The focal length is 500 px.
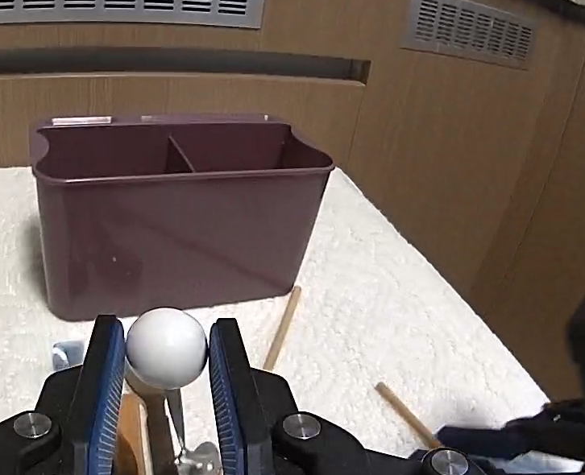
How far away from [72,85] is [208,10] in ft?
0.495

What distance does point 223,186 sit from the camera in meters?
0.279

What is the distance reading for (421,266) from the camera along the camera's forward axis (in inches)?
17.28

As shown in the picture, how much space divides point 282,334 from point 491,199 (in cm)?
63.1

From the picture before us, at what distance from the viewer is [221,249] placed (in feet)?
1.014

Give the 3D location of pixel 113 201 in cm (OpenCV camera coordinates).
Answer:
(-9.5, -1.9, 25.1)

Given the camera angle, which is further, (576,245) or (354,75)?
(576,245)

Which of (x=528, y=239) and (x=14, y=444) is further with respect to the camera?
(x=528, y=239)

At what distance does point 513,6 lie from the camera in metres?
0.620

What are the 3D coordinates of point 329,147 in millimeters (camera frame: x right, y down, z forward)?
(48, -108, 600)

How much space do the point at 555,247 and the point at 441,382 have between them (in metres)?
0.597

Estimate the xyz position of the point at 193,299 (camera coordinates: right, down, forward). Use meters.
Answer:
(-0.065, 0.042, 0.324)

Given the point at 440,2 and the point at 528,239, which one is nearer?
the point at 440,2

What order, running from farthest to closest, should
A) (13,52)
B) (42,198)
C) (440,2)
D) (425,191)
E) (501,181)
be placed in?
(501,181) → (425,191) → (440,2) → (13,52) → (42,198)

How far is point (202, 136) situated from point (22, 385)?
0.205m

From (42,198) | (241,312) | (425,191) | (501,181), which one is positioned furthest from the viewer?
(501,181)

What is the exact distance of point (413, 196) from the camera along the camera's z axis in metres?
0.722

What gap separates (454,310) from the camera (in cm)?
39.5

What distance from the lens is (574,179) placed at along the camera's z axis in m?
0.741

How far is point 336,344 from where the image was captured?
0.334 metres

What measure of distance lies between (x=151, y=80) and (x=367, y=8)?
10.18 inches

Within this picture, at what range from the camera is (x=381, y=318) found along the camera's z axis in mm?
367

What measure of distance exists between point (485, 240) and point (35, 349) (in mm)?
823
